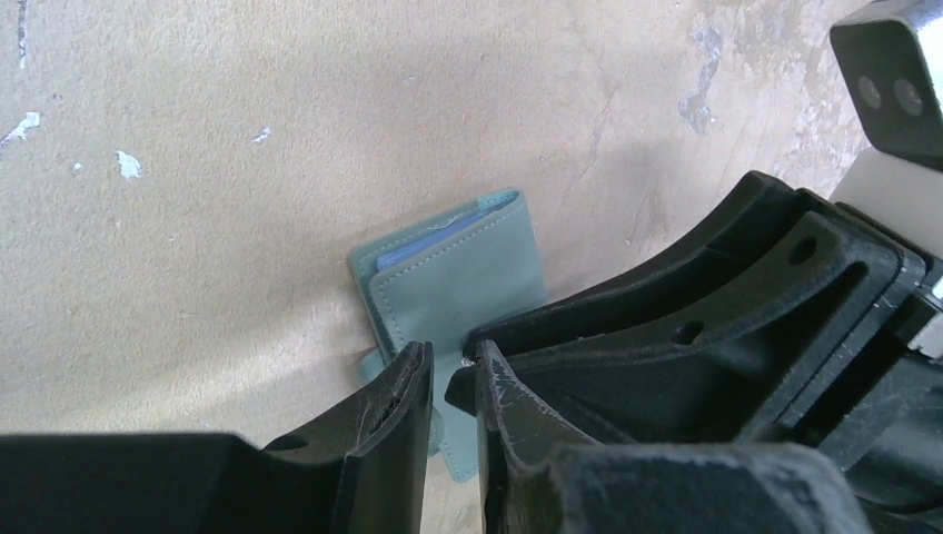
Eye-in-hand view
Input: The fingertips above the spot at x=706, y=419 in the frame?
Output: Yes
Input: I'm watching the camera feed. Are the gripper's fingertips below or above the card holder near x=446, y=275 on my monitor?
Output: Below
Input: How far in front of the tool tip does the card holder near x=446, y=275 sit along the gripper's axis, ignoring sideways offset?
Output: 39 millimetres
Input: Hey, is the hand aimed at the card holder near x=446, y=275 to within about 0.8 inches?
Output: Yes
